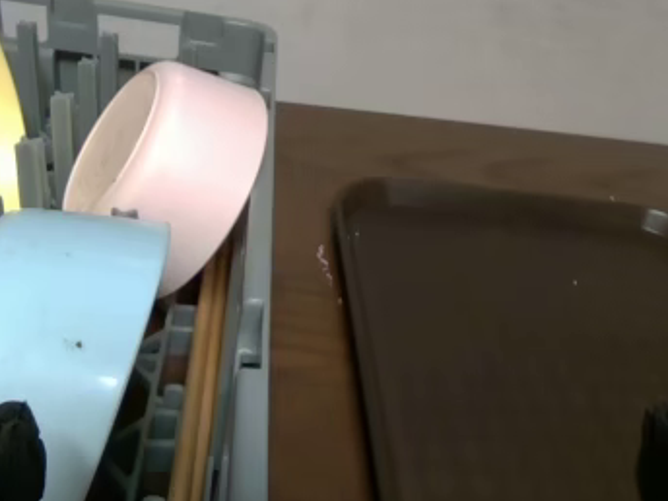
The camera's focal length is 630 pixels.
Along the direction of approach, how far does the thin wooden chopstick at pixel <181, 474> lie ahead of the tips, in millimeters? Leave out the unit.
99

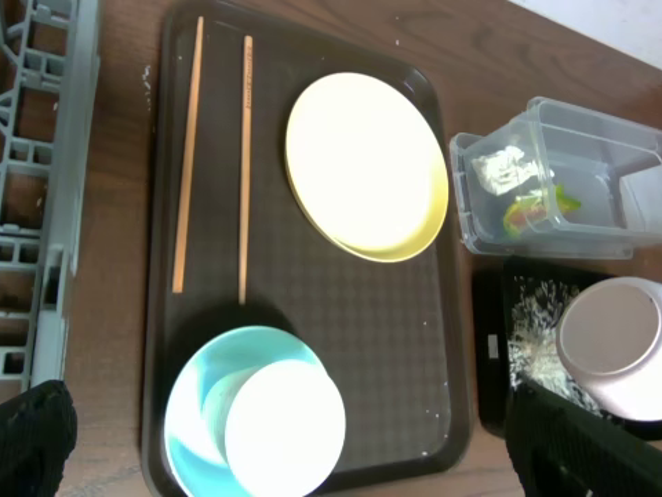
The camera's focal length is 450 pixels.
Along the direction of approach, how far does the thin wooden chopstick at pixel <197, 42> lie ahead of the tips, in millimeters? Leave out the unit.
347

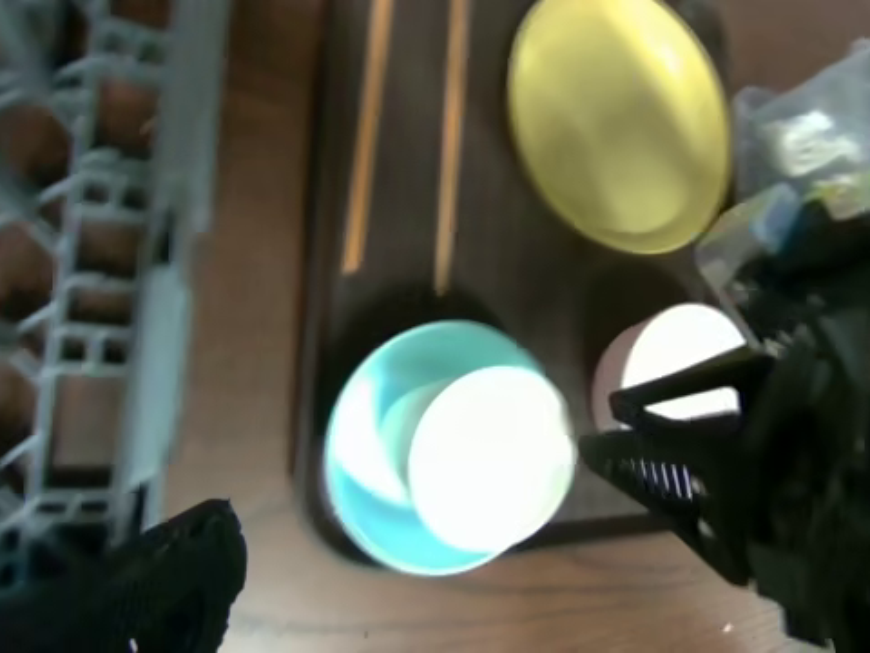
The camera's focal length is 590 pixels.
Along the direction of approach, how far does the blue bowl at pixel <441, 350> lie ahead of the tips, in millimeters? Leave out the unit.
182

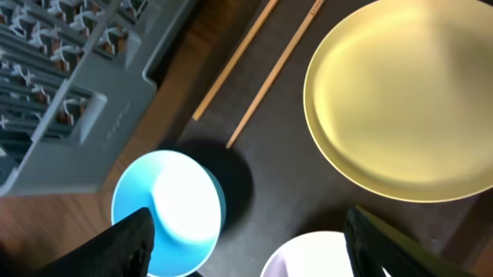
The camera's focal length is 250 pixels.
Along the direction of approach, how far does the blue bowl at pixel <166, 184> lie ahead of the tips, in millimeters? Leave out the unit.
164

